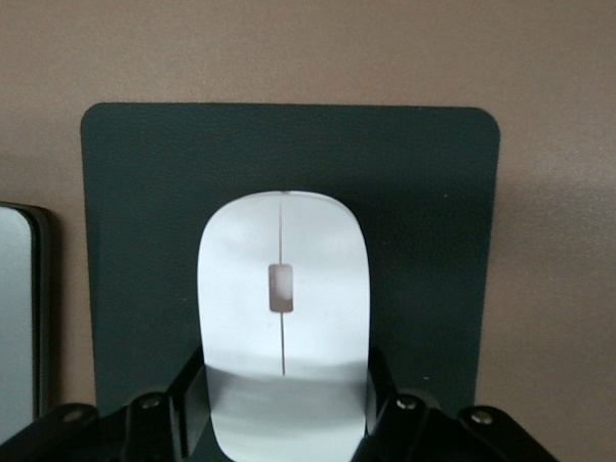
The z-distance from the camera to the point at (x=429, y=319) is 6.2 inches.
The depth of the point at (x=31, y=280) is 6.2 inches.
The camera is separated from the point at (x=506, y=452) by 3.7 inches.
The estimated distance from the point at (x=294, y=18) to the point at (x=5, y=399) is 7.6 inches.
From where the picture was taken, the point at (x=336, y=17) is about 5.7 inches away.
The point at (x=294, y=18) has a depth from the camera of 5.7 inches.
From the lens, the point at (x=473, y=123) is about 5.7 inches away.
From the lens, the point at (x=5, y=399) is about 6.6 inches away.
